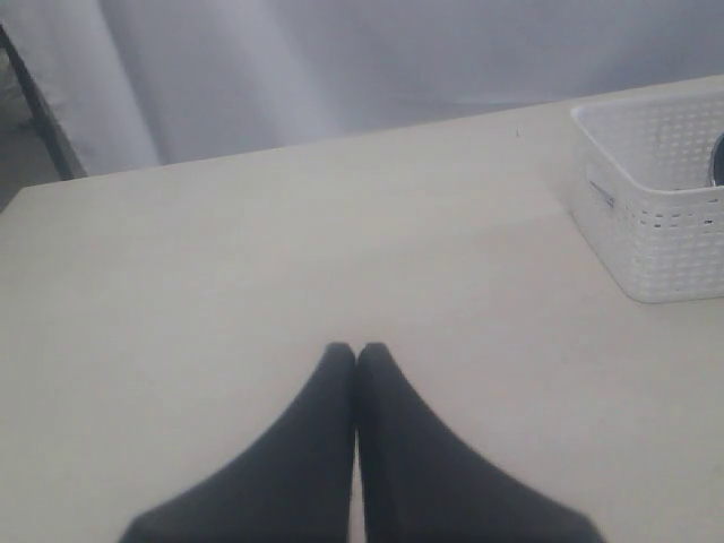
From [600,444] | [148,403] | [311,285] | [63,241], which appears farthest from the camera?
[63,241]

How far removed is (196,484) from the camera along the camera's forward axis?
1.011 ft

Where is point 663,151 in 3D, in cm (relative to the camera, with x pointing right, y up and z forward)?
(25.6, 8.1, 47.4)

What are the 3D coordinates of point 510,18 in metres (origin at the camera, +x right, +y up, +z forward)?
(0.199, 0.300, 0.739)

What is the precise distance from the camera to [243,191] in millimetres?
601

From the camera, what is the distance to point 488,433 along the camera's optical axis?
0.313 meters

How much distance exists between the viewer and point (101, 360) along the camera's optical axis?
15.83 inches

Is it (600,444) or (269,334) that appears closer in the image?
(600,444)

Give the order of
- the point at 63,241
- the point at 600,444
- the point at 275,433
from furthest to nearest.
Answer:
the point at 63,241
the point at 600,444
the point at 275,433

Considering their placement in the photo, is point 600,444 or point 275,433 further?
point 600,444

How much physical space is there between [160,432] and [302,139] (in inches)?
20.61

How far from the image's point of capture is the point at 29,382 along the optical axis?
1.281 feet

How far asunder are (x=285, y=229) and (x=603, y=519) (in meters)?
0.350

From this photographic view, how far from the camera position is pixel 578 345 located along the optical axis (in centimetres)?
36.0

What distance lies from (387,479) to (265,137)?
0.751m

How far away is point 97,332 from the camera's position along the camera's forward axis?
0.430 meters

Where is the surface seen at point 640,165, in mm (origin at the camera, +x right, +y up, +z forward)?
(240, 69, 479)

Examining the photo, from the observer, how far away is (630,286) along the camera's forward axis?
386mm

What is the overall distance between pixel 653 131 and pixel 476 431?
0.305 meters

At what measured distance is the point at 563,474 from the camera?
0.288 m

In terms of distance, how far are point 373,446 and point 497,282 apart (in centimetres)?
35.8

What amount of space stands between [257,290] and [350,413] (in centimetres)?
37.1

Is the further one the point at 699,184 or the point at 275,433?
the point at 699,184
